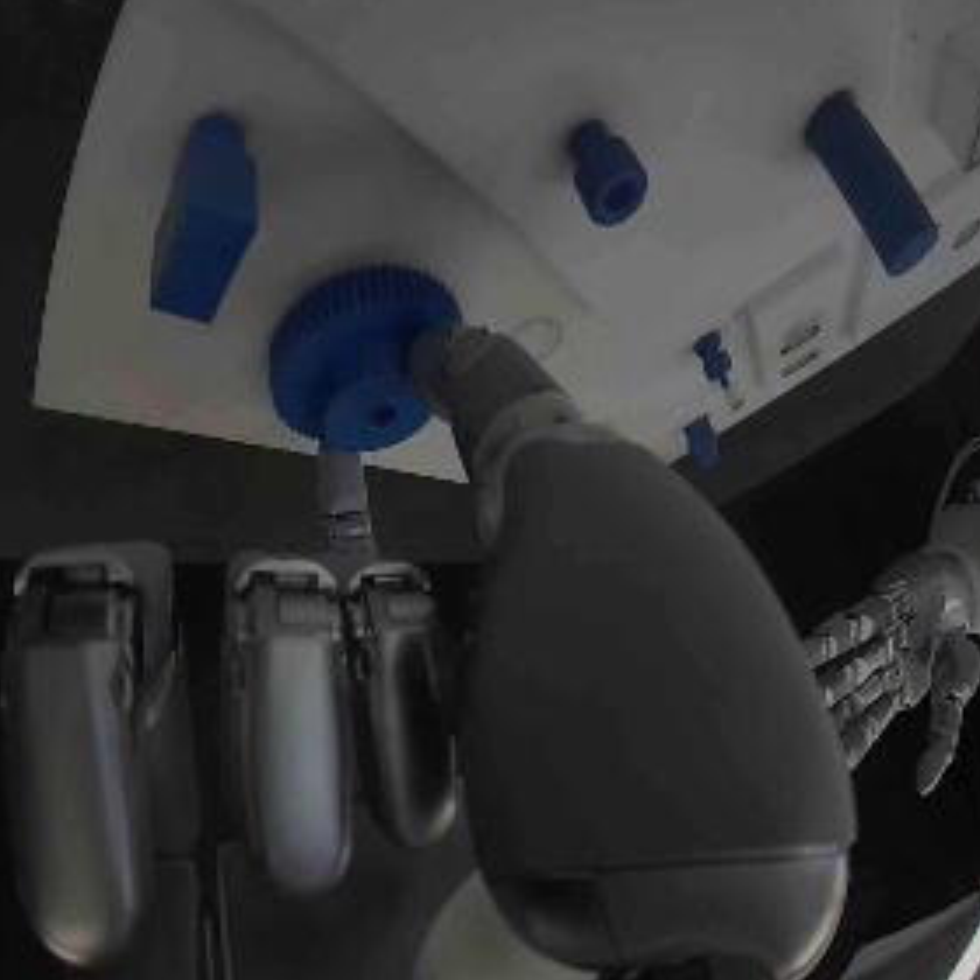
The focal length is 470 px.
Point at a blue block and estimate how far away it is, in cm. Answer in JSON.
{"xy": [208, 211], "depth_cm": 6.1}
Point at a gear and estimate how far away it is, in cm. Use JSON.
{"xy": [355, 348], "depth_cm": 12.0}
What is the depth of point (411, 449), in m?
0.21
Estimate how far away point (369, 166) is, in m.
0.09
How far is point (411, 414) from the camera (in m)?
0.14
